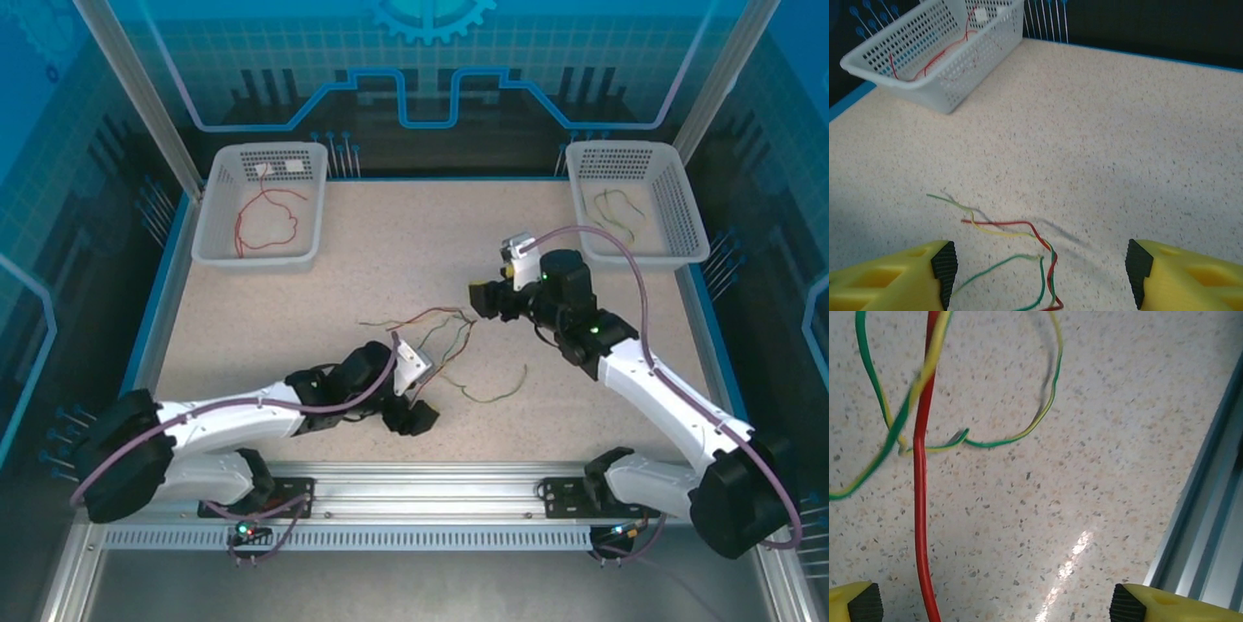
how far in front of the tool tip is the aluminium rail at (1214, 525), along the approach
[inches]
=> 4.6in
Is the aluminium rail at (1214, 525) on the gripper's right or left side?
=> right
